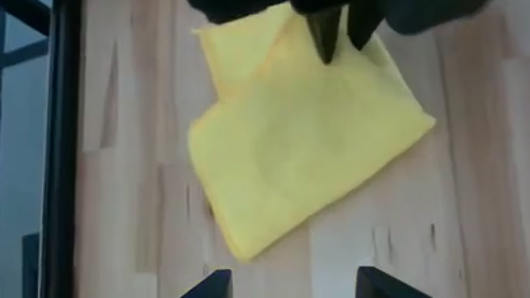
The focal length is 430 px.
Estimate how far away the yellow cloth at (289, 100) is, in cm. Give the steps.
Actual span ≈ 16.0 cm
Edges: (194, 166), (377, 41)
Span in pixels = sqrt((377 - 194)^2 + (166 - 41)^2) = 222 px
Distance from the camera = focal length * actual span / span in pixels = 430 * 16.0 / 222 = 31.0 cm
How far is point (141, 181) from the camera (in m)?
0.37
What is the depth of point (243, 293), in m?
0.32
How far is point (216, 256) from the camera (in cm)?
33.1
